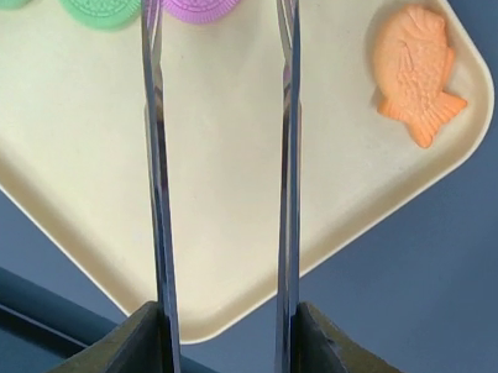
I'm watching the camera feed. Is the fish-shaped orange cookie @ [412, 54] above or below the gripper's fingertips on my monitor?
above
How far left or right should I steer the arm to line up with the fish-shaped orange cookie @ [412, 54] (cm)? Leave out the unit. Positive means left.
-7.9
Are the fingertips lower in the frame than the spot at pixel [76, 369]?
no
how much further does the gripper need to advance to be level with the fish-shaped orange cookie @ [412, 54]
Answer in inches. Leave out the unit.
4.7
